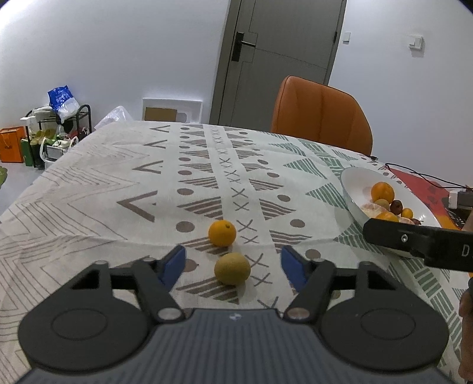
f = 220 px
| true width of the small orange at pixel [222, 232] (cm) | 2.6 |
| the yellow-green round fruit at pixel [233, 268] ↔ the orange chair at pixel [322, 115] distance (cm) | 80.1 |
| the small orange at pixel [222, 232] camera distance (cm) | 19.4 |
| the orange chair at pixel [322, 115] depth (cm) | 77.6 |
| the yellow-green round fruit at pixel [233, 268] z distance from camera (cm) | 16.0 |
